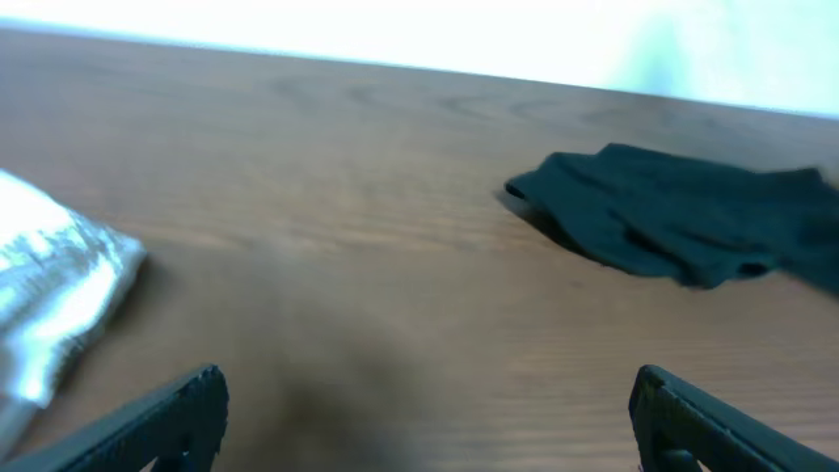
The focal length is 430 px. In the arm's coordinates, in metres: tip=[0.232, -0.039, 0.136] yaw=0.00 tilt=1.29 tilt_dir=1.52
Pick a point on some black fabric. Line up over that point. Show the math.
Black fabric: at (698, 222)
Spot straight below the gripper: below the picture
Gap right in the picture: about 0.265 m
Gap up in the picture: about 0.236 m
Picture right, in the arm's axes = (cos(yaw), sin(yaw)) = (cos(0.00), sin(0.00)) = (1.000, 0.000)
Picture up, in the arm's axes = (-sin(yaw), cos(yaw)) = (0.000, 1.000)
Move = gap right * picture right + gap up * picture up = 0.265 * (1.000, 0.000) + 0.236 * (0.000, 1.000) = (0.265, 0.236) m
Goal = tip + move = (0.232, -0.039) + (0.265, 0.236) = (0.497, 0.197) m
Length of the move = sqrt(0.265^2 + 0.236^2) = 0.355 m
Already lined up (within 0.02 m)? 0.355 >= 0.02, so no
